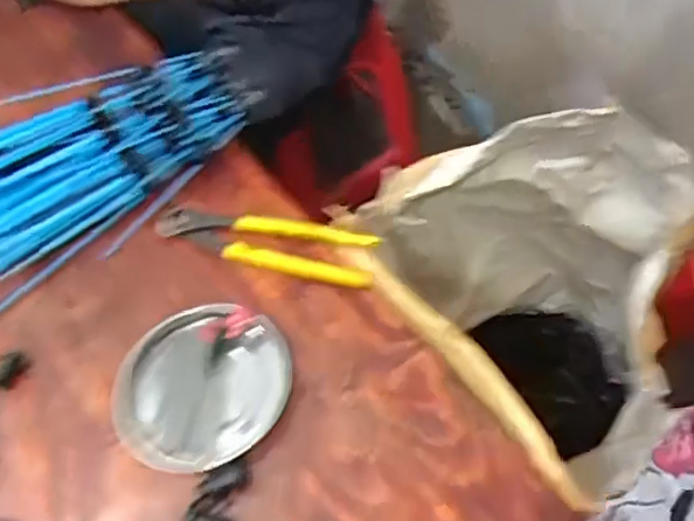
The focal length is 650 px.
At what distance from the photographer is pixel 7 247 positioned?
2.020 feet

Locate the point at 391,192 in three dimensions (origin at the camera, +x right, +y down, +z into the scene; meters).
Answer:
(0.050, -0.076, 0.725)

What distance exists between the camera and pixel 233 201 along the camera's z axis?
2.059 ft

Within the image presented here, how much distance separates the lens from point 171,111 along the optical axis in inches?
25.37

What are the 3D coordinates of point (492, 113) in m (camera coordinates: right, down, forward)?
(0.351, -0.353, 1.565)

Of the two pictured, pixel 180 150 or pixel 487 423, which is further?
pixel 180 150

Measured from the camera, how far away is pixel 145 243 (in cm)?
61.4

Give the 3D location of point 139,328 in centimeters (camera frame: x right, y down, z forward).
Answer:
(-18.4, 6.1, 57.5)

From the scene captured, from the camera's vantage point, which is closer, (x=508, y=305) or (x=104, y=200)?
(x=104, y=200)

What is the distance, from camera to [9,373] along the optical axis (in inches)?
21.39

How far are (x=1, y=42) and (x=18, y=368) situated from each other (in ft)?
1.442

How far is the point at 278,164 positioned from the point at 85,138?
3.114 feet

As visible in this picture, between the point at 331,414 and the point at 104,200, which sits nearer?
the point at 331,414

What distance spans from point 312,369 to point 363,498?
0.113 m

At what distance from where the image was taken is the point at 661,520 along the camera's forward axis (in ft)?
0.977

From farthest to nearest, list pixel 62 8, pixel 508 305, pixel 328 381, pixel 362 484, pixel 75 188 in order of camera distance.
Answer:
pixel 508 305
pixel 62 8
pixel 75 188
pixel 328 381
pixel 362 484

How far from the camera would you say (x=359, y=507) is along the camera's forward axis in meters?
0.476

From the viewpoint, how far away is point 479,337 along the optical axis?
1.016m

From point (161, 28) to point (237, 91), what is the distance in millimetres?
371

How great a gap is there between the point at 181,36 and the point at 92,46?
204mm

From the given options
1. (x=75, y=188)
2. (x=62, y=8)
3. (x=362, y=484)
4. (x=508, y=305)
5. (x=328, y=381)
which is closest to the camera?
(x=362, y=484)

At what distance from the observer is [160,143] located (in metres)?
0.641

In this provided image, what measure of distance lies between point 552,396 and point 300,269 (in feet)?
1.835
